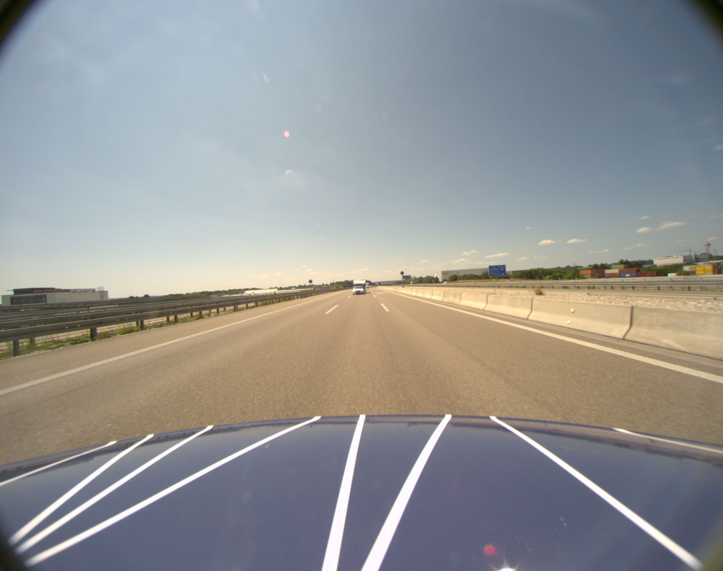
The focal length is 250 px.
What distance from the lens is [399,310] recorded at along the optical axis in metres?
15.5

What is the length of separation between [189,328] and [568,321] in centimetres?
1462

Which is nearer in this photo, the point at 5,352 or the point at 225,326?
the point at 5,352

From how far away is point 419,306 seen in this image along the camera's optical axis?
17205 mm

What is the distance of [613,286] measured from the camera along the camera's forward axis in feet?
83.4

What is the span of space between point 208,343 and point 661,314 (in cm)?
1168

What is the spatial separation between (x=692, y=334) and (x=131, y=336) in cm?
1653

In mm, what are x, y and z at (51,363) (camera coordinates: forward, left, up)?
(6475, 7941, -1905)

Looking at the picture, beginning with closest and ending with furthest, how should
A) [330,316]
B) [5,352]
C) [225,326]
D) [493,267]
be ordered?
[5,352] → [225,326] → [330,316] → [493,267]

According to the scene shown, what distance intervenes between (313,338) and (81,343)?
8.36m

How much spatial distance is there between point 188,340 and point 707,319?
527 inches

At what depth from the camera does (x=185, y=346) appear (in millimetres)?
7780

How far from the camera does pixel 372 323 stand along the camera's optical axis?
10.6 meters

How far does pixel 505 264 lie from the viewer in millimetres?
75430

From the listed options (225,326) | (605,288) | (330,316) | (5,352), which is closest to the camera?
(5,352)

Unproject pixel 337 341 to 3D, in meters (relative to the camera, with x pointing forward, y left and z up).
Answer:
(7.61, 0.77, -1.59)

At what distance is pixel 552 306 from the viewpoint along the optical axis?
27.5 feet

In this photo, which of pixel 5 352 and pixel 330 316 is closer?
pixel 5 352

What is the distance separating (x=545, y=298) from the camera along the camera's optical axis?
11.0 metres

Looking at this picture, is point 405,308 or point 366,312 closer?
point 366,312

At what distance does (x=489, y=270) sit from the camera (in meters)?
75.1

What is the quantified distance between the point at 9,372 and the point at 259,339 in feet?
17.5

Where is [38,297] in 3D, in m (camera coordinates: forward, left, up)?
(76.39, 97.69, -2.84)
